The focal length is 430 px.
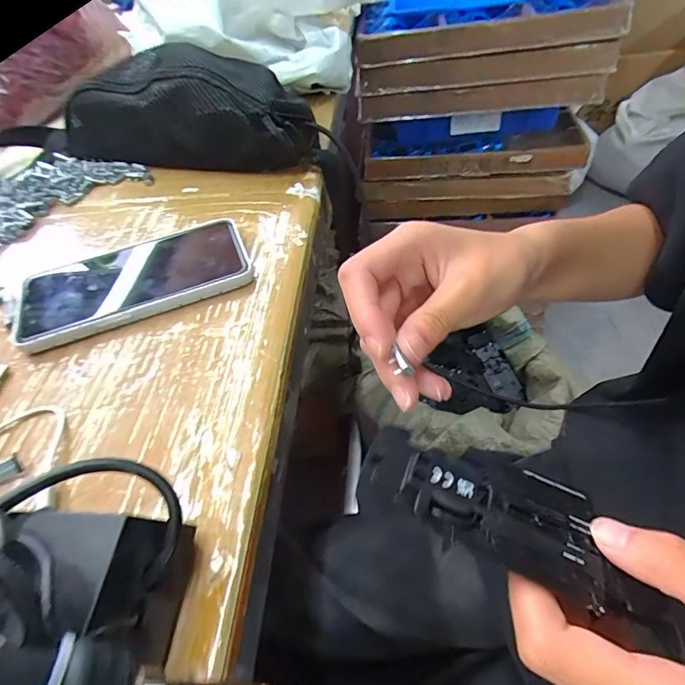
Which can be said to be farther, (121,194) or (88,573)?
(121,194)

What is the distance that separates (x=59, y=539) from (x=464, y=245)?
20.8 centimetres

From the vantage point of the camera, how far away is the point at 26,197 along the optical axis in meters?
0.41

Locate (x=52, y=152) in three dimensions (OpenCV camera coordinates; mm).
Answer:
(-315, -206, 466)

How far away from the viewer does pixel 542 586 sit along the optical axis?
143mm

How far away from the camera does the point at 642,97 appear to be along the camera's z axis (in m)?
1.53

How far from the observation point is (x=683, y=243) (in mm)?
278

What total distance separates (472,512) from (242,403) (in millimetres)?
147

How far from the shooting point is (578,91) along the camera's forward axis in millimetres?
800

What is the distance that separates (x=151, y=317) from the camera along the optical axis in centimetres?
30.3

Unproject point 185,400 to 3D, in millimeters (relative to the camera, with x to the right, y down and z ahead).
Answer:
(-94, 35, 258)

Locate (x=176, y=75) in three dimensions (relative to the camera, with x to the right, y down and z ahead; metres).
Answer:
(-0.149, -0.239, 0.385)

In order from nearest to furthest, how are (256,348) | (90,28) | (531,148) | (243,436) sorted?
(243,436)
(256,348)
(90,28)
(531,148)

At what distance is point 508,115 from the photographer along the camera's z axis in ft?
2.90

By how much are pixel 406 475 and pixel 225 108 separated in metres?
0.36

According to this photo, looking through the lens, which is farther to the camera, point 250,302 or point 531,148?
point 531,148

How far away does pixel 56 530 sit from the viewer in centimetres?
16.0

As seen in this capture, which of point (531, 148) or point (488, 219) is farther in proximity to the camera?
point (488, 219)

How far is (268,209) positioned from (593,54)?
0.74 m

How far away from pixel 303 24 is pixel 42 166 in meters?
0.34

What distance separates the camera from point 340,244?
1045mm

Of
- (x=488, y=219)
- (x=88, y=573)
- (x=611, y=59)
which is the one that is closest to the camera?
(x=88, y=573)

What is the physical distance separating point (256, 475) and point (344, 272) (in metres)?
0.12
